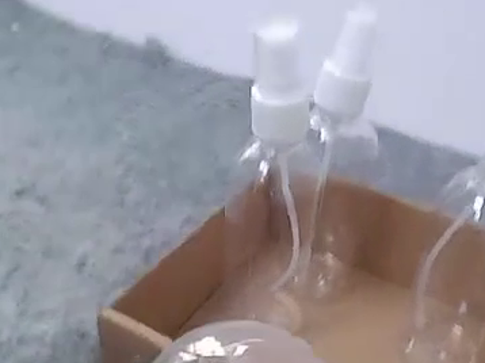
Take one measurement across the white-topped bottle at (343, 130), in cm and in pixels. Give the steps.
Actual size: about 14.2 cm
Opposite edges: (334, 293), (351, 11)
Size in pixels = sqrt((351 - 334)^2 + (293 - 11)^2) = 283 px
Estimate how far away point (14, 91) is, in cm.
49.7
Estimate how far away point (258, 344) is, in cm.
11.9
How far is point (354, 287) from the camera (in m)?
0.340
